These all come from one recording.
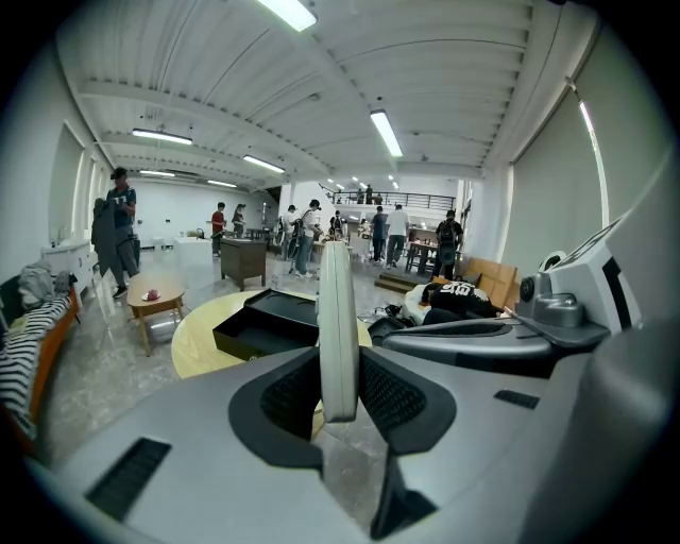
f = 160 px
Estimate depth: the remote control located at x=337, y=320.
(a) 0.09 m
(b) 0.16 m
a
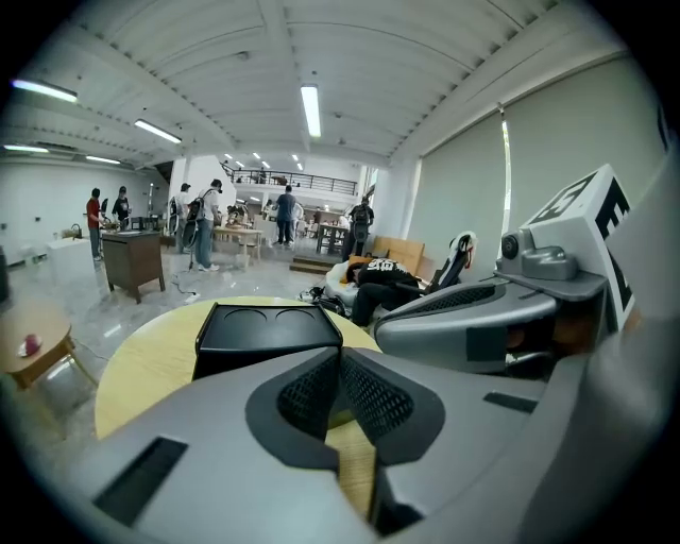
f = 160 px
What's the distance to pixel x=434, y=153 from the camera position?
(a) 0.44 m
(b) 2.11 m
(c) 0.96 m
b
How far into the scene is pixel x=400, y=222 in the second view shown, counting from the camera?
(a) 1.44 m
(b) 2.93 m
b
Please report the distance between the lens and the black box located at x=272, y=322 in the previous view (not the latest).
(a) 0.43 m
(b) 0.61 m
a
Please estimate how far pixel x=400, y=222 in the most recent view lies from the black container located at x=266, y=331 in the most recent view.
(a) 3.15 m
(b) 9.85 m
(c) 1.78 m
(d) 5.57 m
a
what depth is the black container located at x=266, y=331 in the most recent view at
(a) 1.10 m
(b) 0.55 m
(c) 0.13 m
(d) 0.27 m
d
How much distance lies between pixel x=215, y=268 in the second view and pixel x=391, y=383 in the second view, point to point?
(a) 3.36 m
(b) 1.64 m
a
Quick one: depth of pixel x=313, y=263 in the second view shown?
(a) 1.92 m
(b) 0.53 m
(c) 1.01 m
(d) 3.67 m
d
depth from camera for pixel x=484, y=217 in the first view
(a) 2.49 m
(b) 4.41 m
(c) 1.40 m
a
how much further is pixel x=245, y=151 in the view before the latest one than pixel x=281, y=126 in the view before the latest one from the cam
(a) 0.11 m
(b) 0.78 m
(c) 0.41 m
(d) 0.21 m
b
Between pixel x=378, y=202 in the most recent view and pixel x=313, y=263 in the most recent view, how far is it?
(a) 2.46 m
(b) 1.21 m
a
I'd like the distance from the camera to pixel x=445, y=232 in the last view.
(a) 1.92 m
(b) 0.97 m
a
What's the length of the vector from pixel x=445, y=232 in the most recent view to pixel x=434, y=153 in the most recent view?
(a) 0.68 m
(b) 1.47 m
b
